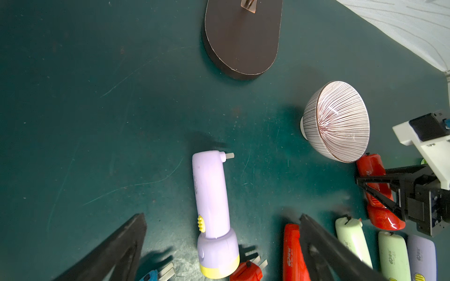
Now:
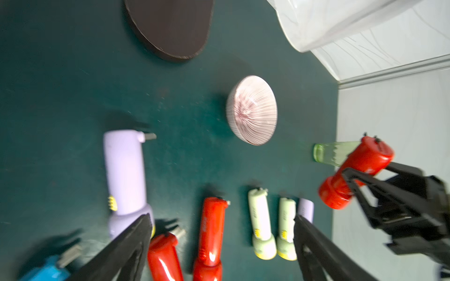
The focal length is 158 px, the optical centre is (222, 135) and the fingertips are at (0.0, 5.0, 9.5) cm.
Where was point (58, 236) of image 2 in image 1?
[156, 252]
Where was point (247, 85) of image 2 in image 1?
[326, 92]
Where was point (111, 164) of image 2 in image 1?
[200, 185]
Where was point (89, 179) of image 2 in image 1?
[179, 198]
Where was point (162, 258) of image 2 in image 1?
out of view
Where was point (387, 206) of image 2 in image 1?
out of view
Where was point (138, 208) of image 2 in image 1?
[225, 234]
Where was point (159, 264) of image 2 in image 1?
out of view
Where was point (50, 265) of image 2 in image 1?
[153, 280]
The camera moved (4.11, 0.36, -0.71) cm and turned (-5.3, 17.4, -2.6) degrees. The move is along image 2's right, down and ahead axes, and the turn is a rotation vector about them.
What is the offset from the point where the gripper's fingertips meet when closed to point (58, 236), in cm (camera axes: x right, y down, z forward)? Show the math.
Same point in image 1: (156, 252)
Lens distortion: small
With the camera's turn undone = (156, 252) rotated by (5.3, -17.4, 2.6) degrees = (91, 247)
Parallax in x = 91 - 58 = 33 px
Pixels from centre = 91 - 222 = -131 px
Depth = (focal length × move right - pixels from centre × move ahead) / parallax = (158 × 4.11 - (-131) × (-0.71)) / 33 = (649.38 - 93.01) / 33 = 556.37 / 33 = 16.9 cm
Right of the camera ≈ -17.6 cm
Down from the camera ≈ 10.3 cm
From the fingertips = (right, down, depth) - fingertips = (-17.6, 10.3, 16.9) - (0.0, 5.0, 9.5) = (-17.6, 5.3, 7.4) cm
If I closed now, would that point be between the fingertips? no
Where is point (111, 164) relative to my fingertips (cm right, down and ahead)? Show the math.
Same point in image 1: (200, 185)
Lens distortion: small
With the camera's turn undone = (200, 185) rotated by (5.3, -17.4, 2.6) degrees = (146, 171)
Parallax in x = 146 - 111 = 35 px
Pixels from centre = 146 - 222 = -76 px
Depth = (focal length × move right - pixels from centre × move ahead) / parallax = (158 × 4.11 - (-76) × (-0.71)) / 35 = (649.38 - 53.96) / 35 = 595.42 / 35 = 17.0 cm
Right of the camera ≈ -12.0 cm
Down from the camera ≈ 2.9 cm
From the fingertips = (right, down, depth) - fingertips = (-12.0, 2.9, 17.0) - (0.0, 5.0, 9.5) = (-12.0, -2.1, 7.5) cm
If I closed now, would that point be between the fingertips? no
